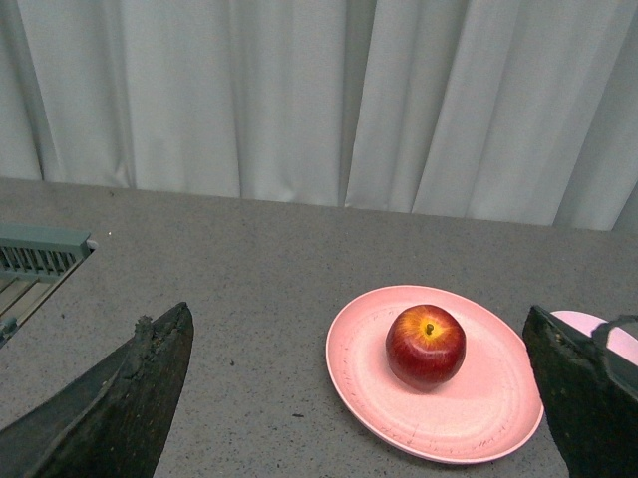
Which way, right or left, would the grey-green slatted fixture travel in the picture if someone kicked it straight away from the apple?

Left

Could the gripper sweep through the whole right half of the photo and hit the plate at x=481, y=415?

Yes

Using a depth slice that isolates whichever of the apple and the grey-green slatted fixture is nearer, would the slice exclude the grey-green slatted fixture?

Yes

Cutting a taut straight cable from the camera to each object, which object, the apple or the grey-green slatted fixture, gets the longer cable?

The grey-green slatted fixture

A horizontal line sweeps up the photo from the bottom edge. Which of the apple or the grey-green slatted fixture does it touch first?

The apple

Reading the photo right to left like a line of Arabic text, do you come to the grey-green slatted fixture before or after the photo's centre?

After

